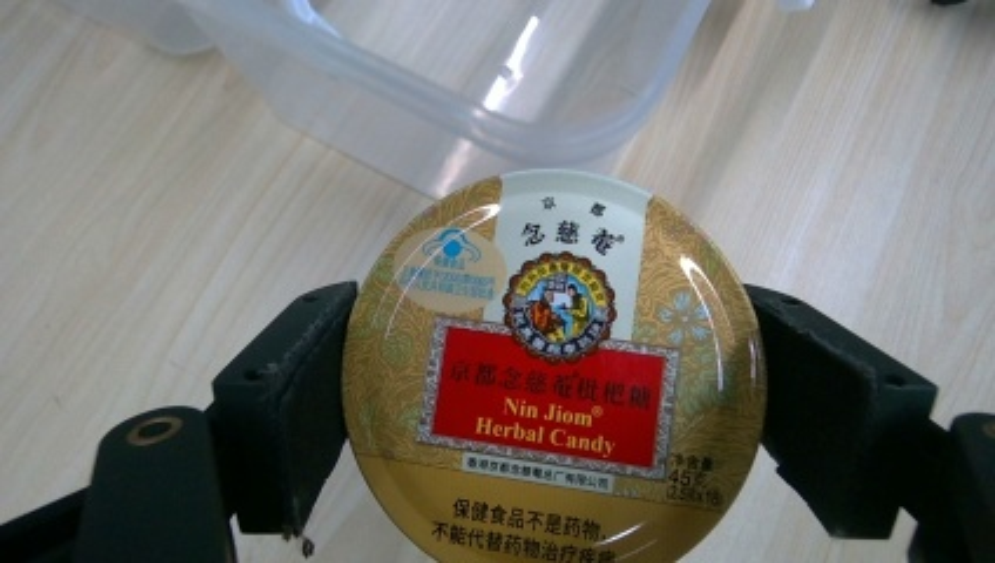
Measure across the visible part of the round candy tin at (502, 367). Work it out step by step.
True size ~ 6.5 cm
Opposite edges: (346, 367), (761, 367)
Size in pixels = 761 - 346 = 415 px
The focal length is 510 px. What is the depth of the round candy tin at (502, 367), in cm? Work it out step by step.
Distance from the camera = focal length * true size / size in pixels = 510 * 6.5 / 415 = 8.0 cm
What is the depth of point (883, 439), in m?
0.07
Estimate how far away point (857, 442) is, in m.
0.07
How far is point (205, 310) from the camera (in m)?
0.23
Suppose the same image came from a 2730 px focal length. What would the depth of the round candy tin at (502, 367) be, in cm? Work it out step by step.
Distance from the camera = focal length * true size / size in pixels = 2730 * 6.5 / 415 = 42.8 cm
